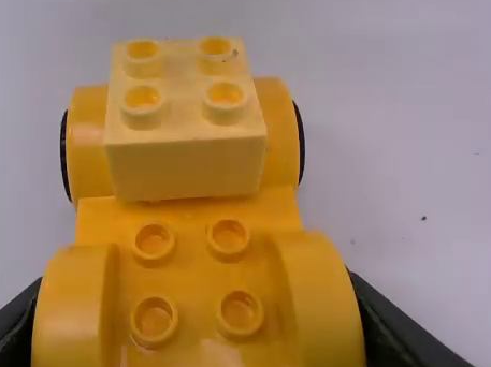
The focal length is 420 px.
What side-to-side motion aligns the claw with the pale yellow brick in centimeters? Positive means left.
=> 0.3
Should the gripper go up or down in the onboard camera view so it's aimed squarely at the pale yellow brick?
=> up
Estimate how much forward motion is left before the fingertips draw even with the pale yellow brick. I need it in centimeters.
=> 0.6
